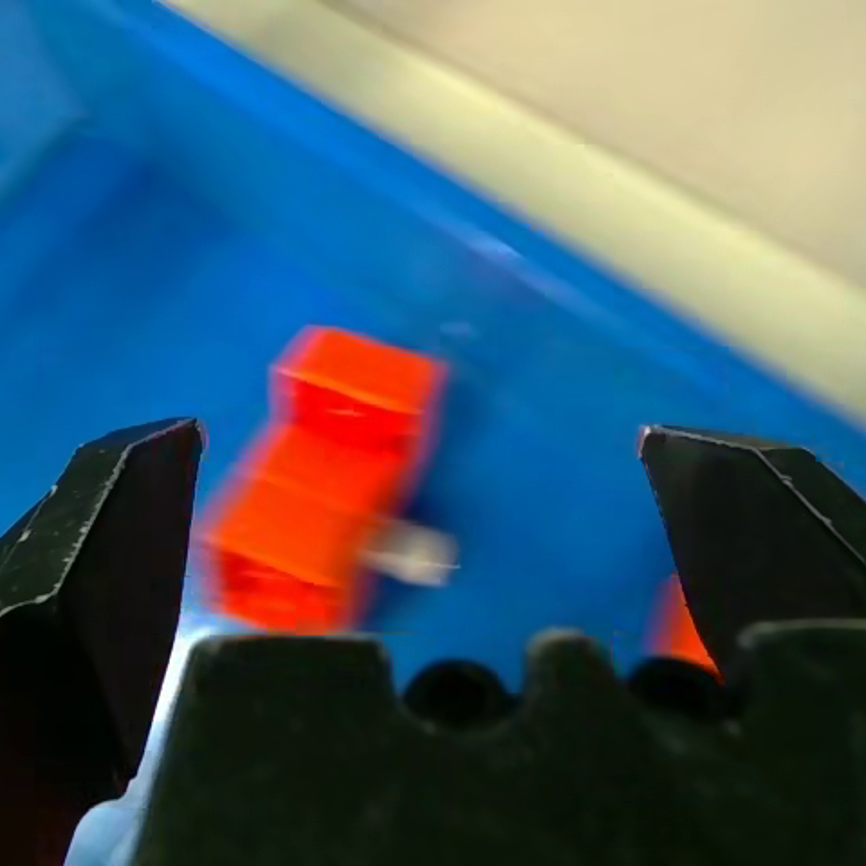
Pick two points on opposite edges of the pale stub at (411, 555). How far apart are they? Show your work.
Real span ≈ 1.3 cm
Edge pixels: (403, 581), (421, 528)
Span in the image = √((421 - 403)² + (581 - 528)²) = 56 px
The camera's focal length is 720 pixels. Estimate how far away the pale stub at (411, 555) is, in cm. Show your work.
Distance from the camera = focal length · real span / span in the image = 720 · 1.3 / 56 = 16.7 cm
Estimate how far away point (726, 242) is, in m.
0.196
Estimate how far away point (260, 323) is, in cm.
20.0
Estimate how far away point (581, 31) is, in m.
0.217
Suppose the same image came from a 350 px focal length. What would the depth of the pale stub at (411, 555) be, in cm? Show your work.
Distance from the camera = focal length · real span / span in the image = 350 · 1.3 / 56 = 8.1 cm
